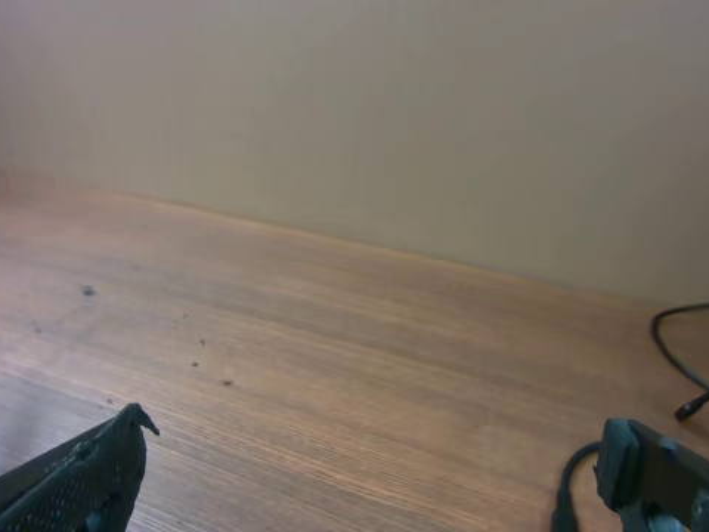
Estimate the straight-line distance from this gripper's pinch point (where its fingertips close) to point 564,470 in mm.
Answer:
292

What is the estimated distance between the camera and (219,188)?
28.41 inches

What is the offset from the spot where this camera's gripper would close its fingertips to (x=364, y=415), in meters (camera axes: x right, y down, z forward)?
(0.003, 0.079, 0.270)

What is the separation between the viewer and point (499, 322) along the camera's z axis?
0.500 metres

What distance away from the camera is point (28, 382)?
376 mm

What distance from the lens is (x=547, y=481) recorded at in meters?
0.318

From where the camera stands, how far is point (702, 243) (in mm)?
522

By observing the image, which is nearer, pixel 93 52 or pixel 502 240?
pixel 502 240

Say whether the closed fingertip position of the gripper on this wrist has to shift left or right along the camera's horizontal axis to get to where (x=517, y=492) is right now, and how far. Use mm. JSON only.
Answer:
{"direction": "right", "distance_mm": 103}

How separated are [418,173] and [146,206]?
1.370ft

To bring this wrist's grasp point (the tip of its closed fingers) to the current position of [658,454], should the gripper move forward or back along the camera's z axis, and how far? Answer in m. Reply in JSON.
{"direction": "back", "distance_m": 0.018}

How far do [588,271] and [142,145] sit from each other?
2.163 ft

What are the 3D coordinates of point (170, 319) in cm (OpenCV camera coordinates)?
(-17.5, 5.1, 46.6)

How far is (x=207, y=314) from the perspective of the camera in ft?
1.576

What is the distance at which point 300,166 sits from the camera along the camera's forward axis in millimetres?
661

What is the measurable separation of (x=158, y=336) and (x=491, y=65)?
44.8 cm

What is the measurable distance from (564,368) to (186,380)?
332mm

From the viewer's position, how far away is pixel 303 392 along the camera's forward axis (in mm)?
385

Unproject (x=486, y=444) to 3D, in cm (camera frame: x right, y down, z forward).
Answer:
(9.7, 13.0, 34.6)

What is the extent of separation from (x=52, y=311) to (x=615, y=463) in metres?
0.505

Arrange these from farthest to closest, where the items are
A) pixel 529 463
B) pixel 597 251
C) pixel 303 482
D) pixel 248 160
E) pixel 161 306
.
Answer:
pixel 248 160
pixel 597 251
pixel 161 306
pixel 529 463
pixel 303 482

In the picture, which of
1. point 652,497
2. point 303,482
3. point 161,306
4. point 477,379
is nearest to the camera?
point 652,497

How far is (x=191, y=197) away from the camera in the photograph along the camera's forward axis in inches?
29.33

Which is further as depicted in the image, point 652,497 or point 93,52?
point 93,52

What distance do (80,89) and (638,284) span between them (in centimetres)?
83.0

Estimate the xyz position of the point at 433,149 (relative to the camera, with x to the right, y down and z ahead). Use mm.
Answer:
(99, -144, 589)
